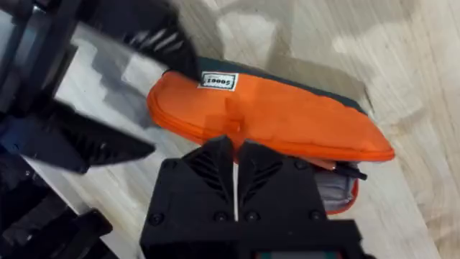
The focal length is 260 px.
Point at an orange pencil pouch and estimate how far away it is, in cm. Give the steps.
Position in the image: (245, 104)
Edge pixels: (151, 90), (385, 138)
Size in the image = sqrt((385 - 151)^2 + (138 - 90)^2) = 239 px
Physical size: about 21.9 cm
Distance = focal length * physical size / size in the image = 260 * 21.9 / 239 = 23.8 cm
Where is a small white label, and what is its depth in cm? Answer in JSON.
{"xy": [216, 80], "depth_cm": 25.3}
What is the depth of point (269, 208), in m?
0.112
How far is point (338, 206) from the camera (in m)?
0.253
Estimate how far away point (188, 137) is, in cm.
23.0
